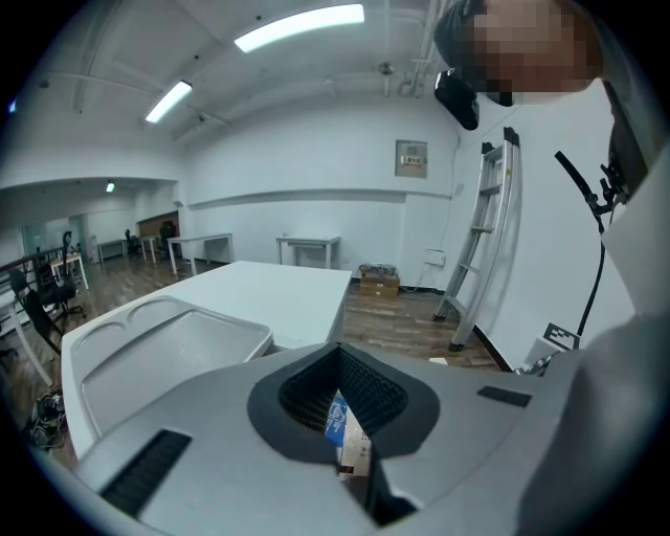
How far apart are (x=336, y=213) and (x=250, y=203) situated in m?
1.65

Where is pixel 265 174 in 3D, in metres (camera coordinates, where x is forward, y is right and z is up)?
(2.325, -1.213, 1.526)

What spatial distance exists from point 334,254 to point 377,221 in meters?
0.84

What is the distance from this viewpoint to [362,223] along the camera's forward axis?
2323 millimetres

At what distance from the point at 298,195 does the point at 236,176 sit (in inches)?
53.66

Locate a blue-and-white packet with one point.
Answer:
[338, 419]

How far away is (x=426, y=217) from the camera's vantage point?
201.7 centimetres

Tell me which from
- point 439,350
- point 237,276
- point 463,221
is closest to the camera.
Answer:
point 237,276

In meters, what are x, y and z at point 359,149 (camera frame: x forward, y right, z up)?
(1.955, 0.311, 1.648)

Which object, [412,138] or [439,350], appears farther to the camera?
[412,138]

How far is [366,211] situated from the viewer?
2.27m

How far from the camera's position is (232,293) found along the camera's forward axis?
41.6cm

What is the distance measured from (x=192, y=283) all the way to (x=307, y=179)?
224.5 cm

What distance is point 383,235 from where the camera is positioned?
2.30 meters

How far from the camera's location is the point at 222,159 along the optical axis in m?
2.38

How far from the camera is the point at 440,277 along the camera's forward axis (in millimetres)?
2114

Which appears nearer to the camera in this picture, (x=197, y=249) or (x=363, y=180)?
(x=363, y=180)

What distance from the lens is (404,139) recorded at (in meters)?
1.79
